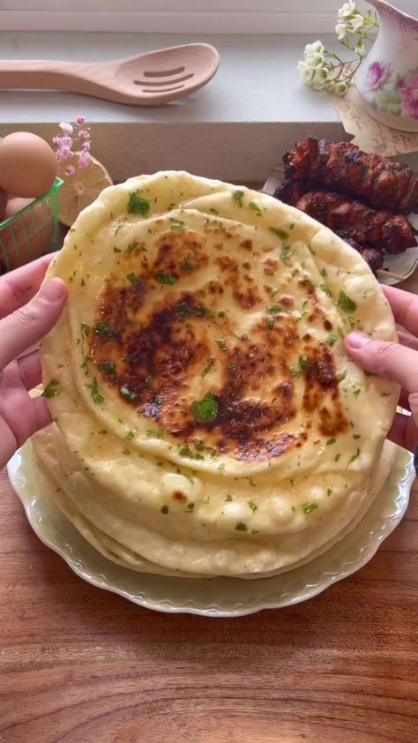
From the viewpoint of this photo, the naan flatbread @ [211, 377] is 24.7 inches away.
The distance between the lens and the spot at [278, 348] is 24.7 inches.
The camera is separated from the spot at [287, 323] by 24.8 inches.
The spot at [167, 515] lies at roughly 23.1 inches from the camera.
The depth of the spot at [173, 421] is 24.1 inches.
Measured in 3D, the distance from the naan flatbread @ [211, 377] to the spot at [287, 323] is 2.3 inches.
